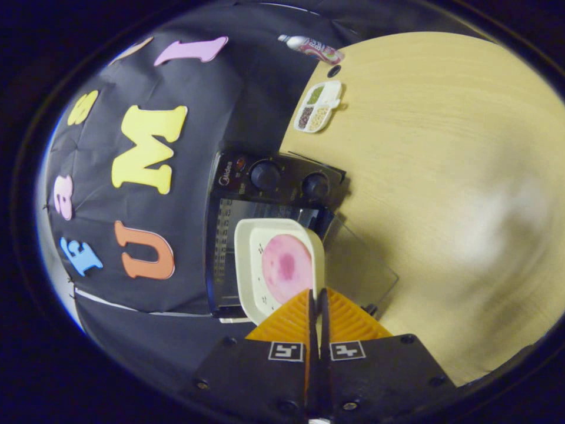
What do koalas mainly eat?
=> Eucalyptus leaves
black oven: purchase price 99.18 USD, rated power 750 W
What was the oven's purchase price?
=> 99.18 USD
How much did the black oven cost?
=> Can't tell from the photo.
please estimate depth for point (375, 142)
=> It's roughly 23.9 cm from the lens.
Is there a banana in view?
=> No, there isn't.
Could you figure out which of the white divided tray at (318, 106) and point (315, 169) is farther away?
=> The farther one is the white divided tray at (318, 106).
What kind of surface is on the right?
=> It is a light wood-look tabletop.
